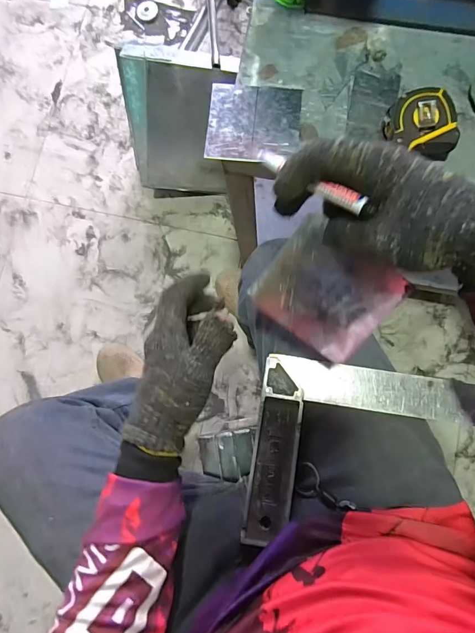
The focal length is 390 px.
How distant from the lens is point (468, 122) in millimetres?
445

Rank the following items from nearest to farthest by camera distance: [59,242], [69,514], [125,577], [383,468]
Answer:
[125,577], [383,468], [69,514], [59,242]

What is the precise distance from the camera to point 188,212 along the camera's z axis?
40.23 inches

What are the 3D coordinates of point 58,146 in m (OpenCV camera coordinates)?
(-0.472, -0.451, 1.048)

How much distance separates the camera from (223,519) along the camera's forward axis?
415mm

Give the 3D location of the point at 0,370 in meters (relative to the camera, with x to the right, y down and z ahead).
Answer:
(-0.578, 0.131, 0.983)

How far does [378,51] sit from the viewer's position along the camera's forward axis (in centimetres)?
46.4

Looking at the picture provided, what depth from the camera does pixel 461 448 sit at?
88.6 centimetres

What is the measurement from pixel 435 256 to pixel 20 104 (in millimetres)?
1200

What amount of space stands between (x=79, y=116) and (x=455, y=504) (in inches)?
46.51

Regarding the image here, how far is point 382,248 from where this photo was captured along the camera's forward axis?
0.259 m

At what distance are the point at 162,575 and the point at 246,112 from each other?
0.487 meters

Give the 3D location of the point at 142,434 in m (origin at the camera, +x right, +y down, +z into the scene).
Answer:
(-0.077, 0.097, 0.326)

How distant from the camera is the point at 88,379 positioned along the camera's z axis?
39.31 inches

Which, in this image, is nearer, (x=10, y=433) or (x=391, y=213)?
(x=391, y=213)

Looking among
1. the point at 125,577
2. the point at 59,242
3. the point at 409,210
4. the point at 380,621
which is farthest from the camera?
the point at 59,242

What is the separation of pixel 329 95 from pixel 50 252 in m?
0.814

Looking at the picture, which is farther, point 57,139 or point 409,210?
point 57,139

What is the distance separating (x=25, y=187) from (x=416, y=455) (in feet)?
3.579

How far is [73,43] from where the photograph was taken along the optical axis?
42.19 inches

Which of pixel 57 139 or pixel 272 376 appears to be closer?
pixel 272 376

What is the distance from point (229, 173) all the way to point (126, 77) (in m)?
0.482

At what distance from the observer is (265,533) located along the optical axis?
0.386m
